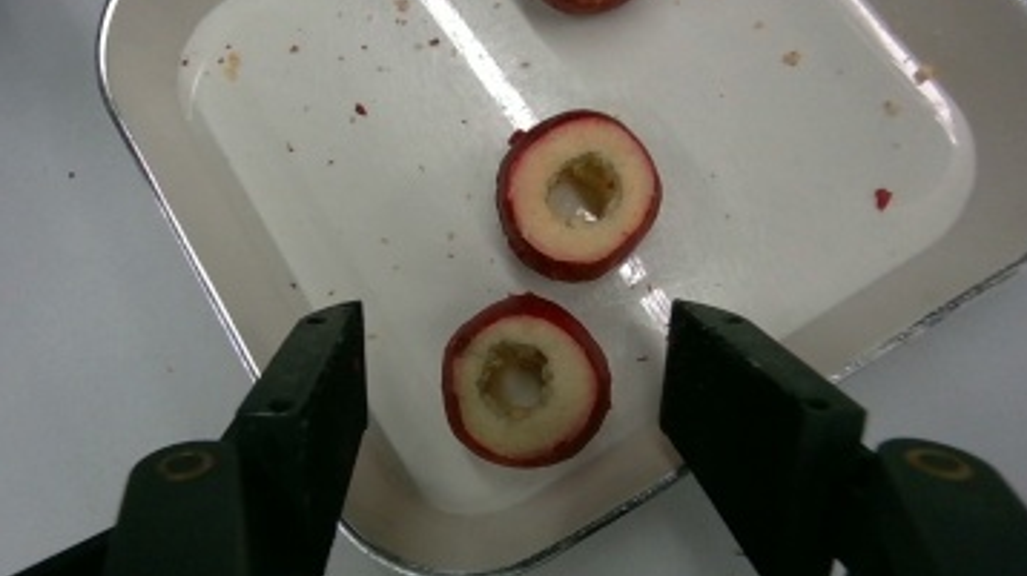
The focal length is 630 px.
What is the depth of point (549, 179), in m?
0.111
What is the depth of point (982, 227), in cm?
11.1
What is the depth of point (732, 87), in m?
0.127
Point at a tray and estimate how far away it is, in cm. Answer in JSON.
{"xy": [325, 84], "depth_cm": 14.1}
